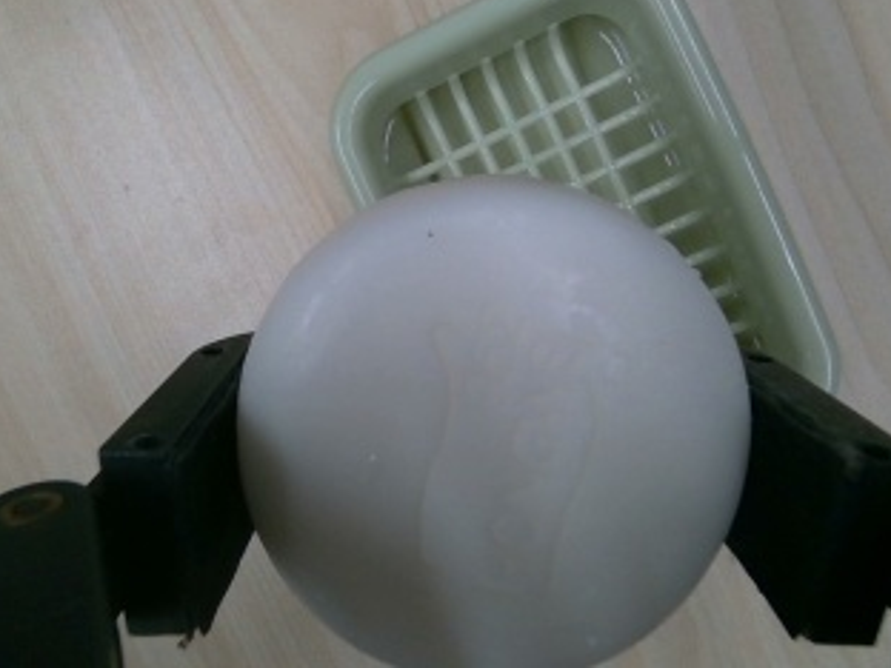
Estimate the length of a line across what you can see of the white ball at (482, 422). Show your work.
Physical size ≈ 6.2 cm
Edge pixels: (241, 422), (746, 422)
Apparent size = 746 − 241 = 505 px
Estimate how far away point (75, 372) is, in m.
0.189
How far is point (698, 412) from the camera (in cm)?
7.1
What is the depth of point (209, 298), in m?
0.183
